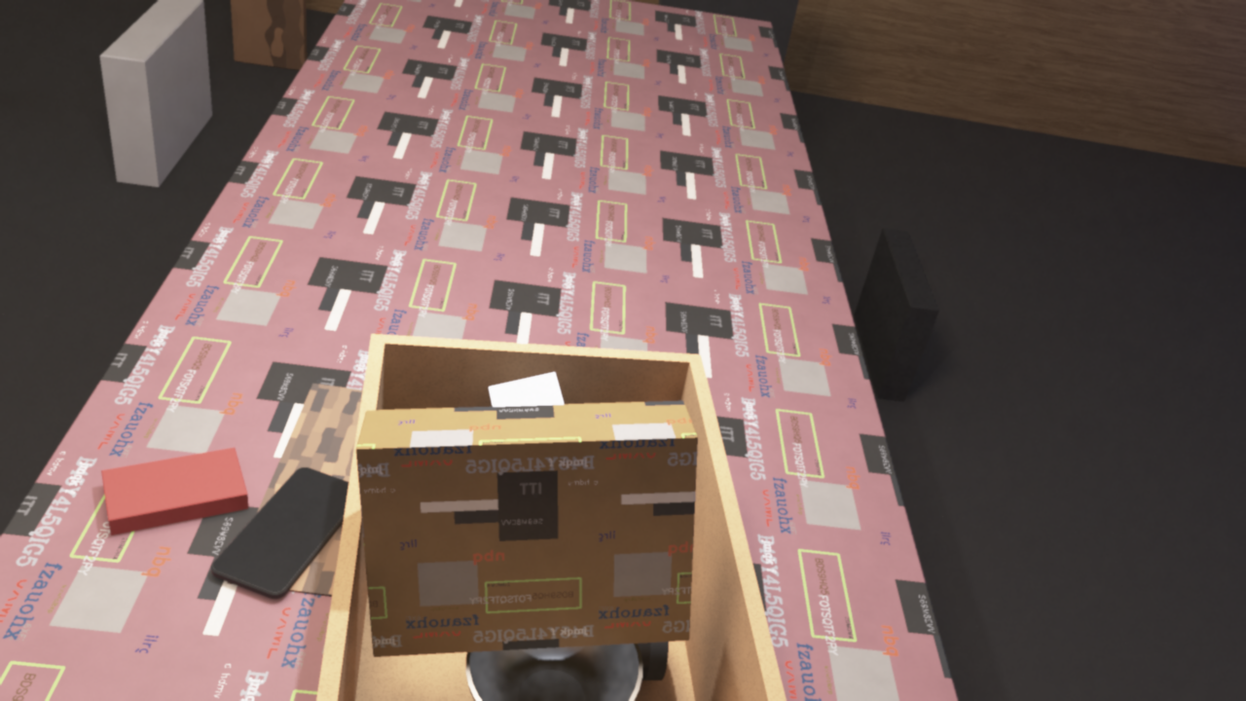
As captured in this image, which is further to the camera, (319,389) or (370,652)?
(319,389)

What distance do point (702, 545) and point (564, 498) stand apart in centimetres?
20.6

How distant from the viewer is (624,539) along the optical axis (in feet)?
2.56

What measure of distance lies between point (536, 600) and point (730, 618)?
0.15m

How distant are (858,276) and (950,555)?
1151 mm

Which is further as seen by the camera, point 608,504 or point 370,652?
point 370,652

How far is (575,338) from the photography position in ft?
4.32

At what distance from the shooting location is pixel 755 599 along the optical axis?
796 millimetres

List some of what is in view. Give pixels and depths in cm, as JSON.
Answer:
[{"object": "box", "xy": [173, 491], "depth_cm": 100.1}]

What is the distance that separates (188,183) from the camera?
3249 mm

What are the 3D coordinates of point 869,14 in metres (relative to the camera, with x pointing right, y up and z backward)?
(0.964, 1.314, -4.320)

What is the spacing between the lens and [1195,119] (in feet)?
14.69

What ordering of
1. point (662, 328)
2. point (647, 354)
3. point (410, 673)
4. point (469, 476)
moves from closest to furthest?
point (469, 476), point (410, 673), point (647, 354), point (662, 328)

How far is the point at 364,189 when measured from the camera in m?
1.53

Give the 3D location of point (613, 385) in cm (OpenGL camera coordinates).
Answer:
(-0.9, -3.2, -102.5)

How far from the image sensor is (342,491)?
1.04m

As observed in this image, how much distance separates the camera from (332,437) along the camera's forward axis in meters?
1.11

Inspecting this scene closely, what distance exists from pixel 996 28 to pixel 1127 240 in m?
1.03
